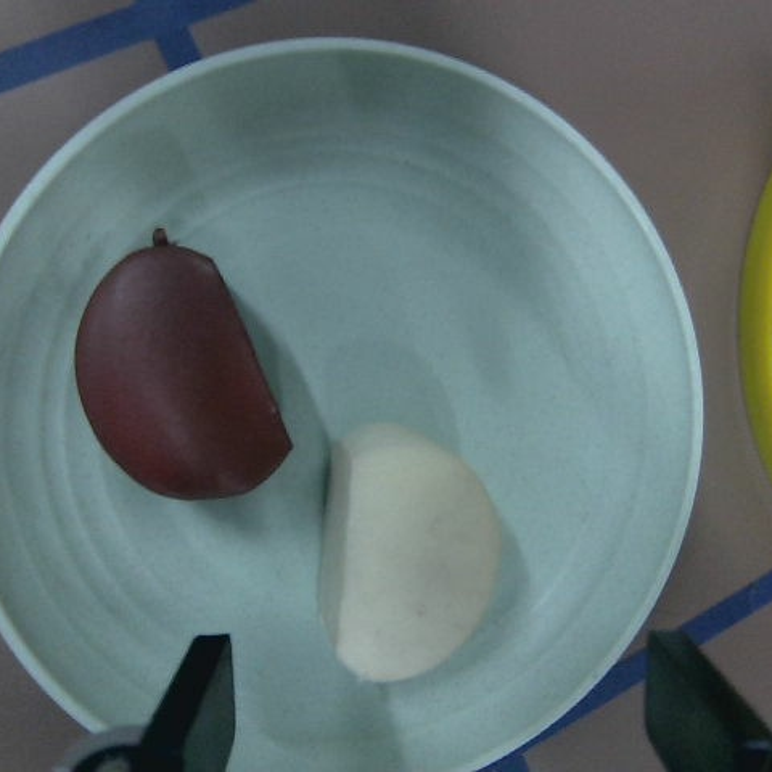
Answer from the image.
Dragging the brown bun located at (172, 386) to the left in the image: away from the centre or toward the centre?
away from the centre
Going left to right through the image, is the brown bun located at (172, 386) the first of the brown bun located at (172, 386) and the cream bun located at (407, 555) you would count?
yes
